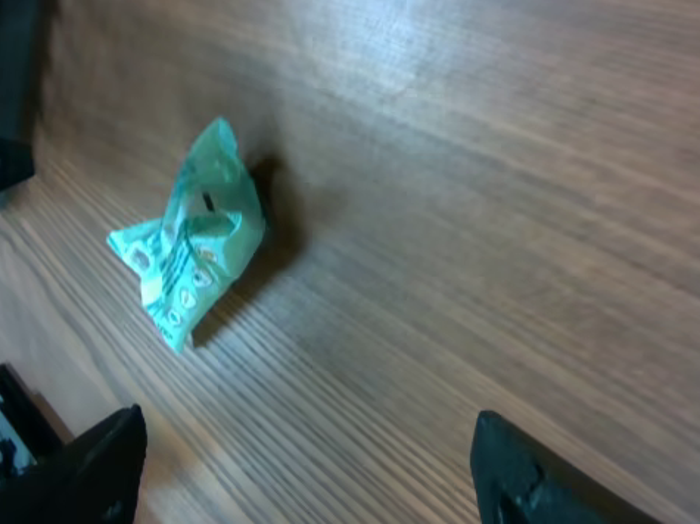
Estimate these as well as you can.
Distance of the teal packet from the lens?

It's about 228mm away.

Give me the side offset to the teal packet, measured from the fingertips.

For the teal packet: 57mm to the left.

